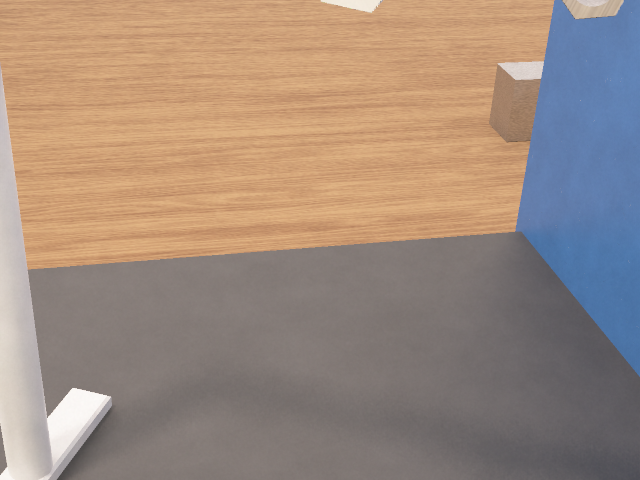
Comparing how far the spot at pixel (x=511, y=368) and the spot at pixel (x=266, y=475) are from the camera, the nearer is the spot at pixel (x=266, y=475).
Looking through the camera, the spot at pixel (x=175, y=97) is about 347 centimeters away.
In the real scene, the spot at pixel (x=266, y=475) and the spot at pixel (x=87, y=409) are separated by 13 centimeters, point to point.
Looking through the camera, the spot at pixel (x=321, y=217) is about 273 centimeters away.
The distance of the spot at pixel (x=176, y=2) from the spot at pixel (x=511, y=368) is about 407 centimeters.
